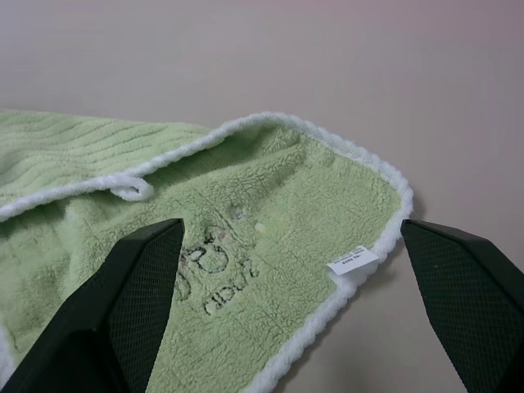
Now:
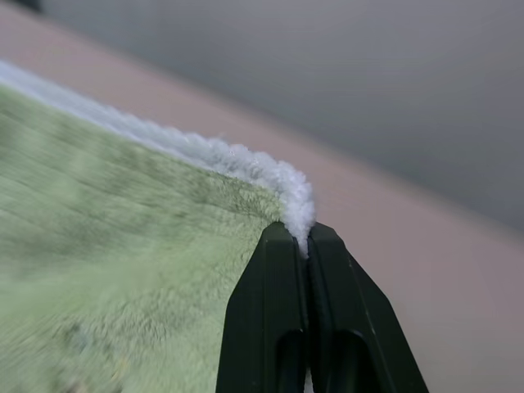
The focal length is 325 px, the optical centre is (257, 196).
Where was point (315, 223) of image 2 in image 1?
on the gripper
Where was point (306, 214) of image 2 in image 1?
moved
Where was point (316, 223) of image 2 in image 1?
on the gripper
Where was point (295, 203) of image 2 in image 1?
moved
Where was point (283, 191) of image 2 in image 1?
moved
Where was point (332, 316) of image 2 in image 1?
on the gripper
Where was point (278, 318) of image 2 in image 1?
on the gripper
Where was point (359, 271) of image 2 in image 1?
on the gripper
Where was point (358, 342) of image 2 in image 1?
on the gripper
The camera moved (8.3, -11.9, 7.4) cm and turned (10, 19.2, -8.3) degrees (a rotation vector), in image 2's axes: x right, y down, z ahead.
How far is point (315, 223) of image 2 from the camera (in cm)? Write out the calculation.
Match in image 1: it moves with the camera, so can't triangulate
Depth by eye ≈ 8.9 cm
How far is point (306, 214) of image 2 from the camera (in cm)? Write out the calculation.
Match in image 1: it moved, so can't triangulate
Depth by eye ≈ 8.8 cm
